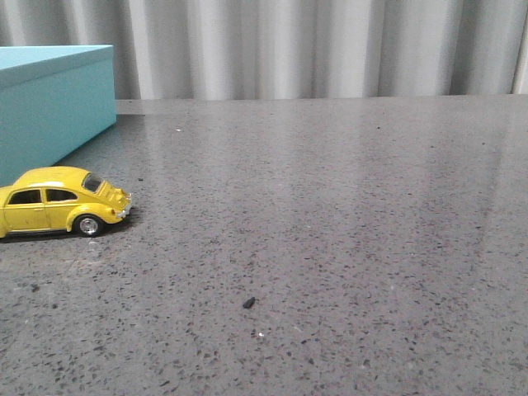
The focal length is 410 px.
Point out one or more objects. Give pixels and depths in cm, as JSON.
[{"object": "grey pleated curtain", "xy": [163, 49], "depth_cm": 71.8}]
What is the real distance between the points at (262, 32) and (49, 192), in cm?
59.0
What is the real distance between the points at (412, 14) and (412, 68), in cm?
9.0
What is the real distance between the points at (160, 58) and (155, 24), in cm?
5.5
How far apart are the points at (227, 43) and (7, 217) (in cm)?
52.3
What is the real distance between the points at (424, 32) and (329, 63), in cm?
16.7
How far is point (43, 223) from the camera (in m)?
0.27
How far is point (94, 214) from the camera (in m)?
0.27
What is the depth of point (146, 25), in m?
0.68
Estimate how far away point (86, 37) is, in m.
0.69
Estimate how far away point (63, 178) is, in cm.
27.1
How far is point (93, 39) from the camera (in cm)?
69.7
